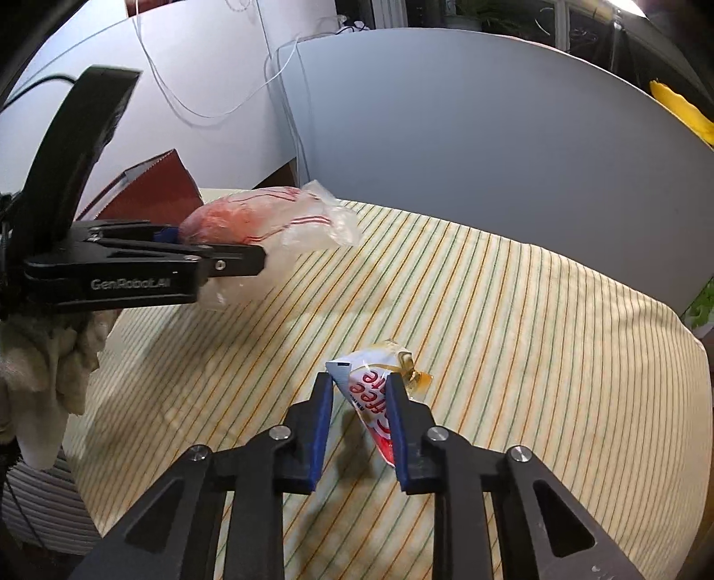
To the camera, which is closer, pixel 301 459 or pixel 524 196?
pixel 301 459

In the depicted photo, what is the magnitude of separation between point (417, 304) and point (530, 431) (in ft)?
0.35

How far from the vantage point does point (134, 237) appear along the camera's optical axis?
130 millimetres

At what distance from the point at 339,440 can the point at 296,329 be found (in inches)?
3.02

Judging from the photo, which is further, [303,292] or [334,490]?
[303,292]

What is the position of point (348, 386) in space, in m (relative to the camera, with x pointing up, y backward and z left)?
(-0.035, -0.118, 0.004)

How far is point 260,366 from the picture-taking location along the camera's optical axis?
0.16 meters

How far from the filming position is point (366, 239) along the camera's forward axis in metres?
0.22

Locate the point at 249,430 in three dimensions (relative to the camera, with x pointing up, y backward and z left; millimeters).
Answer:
(-72, -140, 62)

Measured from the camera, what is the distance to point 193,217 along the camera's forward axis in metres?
0.14

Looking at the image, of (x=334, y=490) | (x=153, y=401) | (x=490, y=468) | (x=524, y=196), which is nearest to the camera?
(x=490, y=468)

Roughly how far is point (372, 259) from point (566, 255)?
53.7 cm

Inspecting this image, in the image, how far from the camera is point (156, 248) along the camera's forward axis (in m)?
0.09

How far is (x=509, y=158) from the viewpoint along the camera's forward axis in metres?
0.40

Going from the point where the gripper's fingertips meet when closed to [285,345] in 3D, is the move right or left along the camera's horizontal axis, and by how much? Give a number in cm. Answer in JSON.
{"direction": "left", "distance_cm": 4.7}

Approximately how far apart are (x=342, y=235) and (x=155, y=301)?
0.10 m

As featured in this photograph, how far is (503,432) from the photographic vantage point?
0.12 m

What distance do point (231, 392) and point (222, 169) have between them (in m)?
0.51

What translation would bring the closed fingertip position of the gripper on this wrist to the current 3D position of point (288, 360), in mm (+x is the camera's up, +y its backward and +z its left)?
(4, -35, 43)

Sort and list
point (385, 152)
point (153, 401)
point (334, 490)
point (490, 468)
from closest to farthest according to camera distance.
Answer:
point (490, 468) → point (334, 490) → point (153, 401) → point (385, 152)

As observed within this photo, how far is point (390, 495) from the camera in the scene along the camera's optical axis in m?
0.11

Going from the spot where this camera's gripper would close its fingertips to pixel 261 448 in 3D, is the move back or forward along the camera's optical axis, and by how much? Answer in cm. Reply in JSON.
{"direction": "back", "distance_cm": 6.1}

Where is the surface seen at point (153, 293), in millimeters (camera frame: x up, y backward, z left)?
(5, -81, 75)

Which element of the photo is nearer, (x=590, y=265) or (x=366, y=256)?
(x=366, y=256)

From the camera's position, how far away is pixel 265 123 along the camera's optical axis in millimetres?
510

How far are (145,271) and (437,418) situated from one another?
0.15 m

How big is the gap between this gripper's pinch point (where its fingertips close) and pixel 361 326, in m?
0.05
